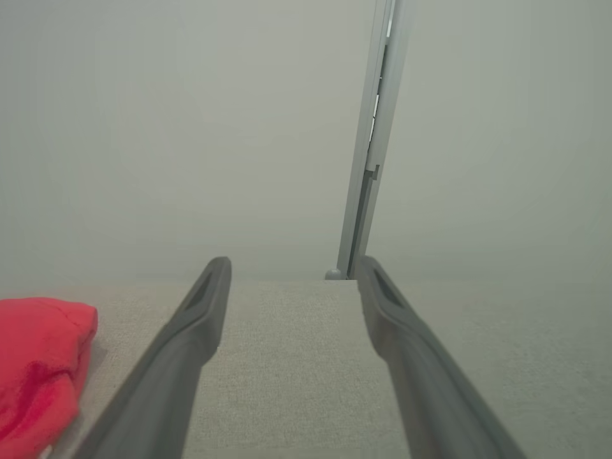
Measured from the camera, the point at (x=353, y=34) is 579 millimeters away.
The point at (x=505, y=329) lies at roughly 380 millimeters from the camera.
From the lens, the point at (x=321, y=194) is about 698 millimeters away.
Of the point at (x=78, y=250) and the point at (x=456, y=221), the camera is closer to the point at (x=78, y=250).
